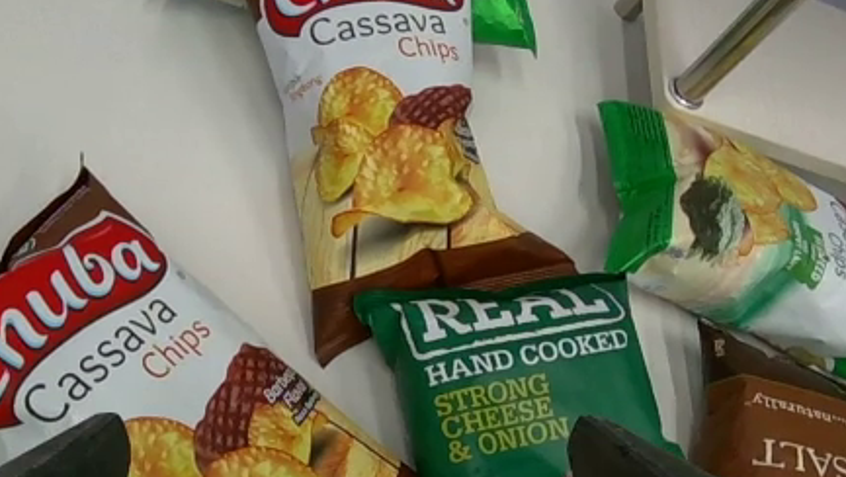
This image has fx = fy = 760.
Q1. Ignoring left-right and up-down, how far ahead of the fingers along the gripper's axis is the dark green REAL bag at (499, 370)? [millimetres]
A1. 179

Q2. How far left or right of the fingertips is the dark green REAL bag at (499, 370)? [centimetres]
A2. 7.6 right

